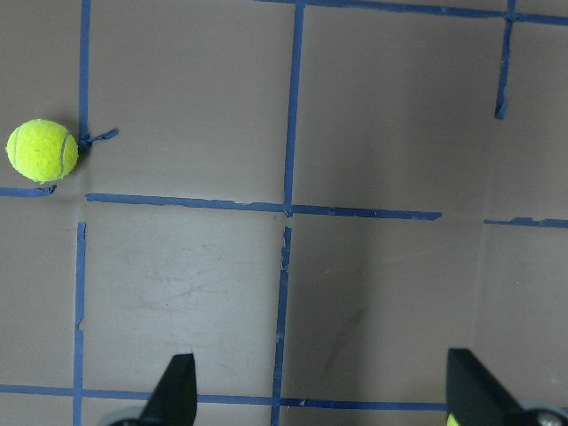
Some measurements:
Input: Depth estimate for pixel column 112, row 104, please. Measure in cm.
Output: 46.9 cm
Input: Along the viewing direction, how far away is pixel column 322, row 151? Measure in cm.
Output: 48.1 cm
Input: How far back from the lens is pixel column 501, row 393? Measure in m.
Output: 0.114 m
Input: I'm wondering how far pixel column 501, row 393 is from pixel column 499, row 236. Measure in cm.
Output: 43.1 cm
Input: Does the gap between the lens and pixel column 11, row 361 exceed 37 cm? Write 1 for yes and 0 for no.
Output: 1
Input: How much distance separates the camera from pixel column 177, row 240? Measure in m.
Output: 0.485 m
